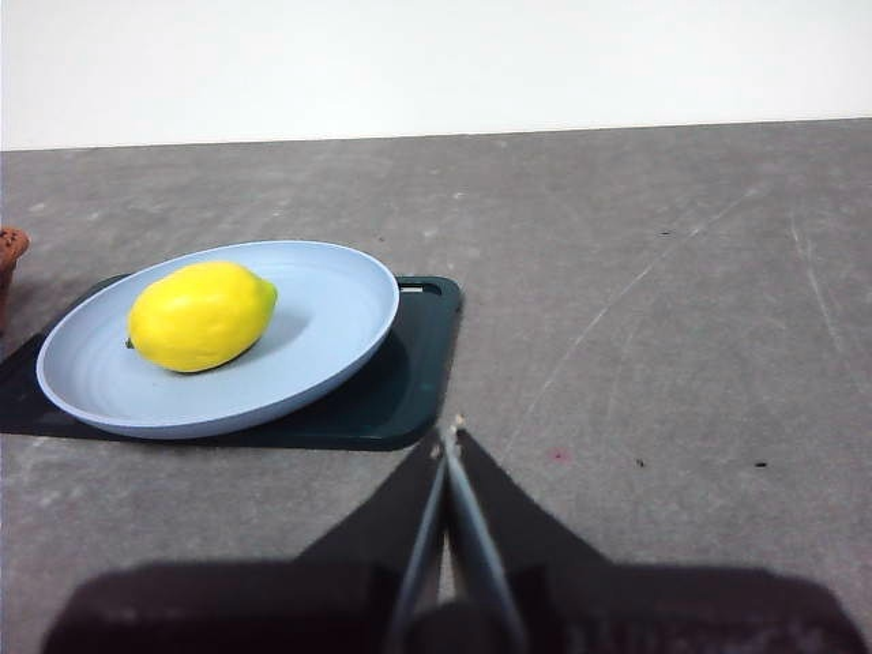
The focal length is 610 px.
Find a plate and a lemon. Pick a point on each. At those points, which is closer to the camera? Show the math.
Plate: at (337, 303), depth ~ 39.8 cm
Lemon: at (207, 312), depth ~ 32.6 cm
Comparison: 32.6 < 39.8
Closer to the camera: lemon
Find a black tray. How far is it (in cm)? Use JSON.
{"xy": [383, 409], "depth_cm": 31.8}
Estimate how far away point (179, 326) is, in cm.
32.3
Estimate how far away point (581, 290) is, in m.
0.414
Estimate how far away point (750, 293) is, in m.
0.395
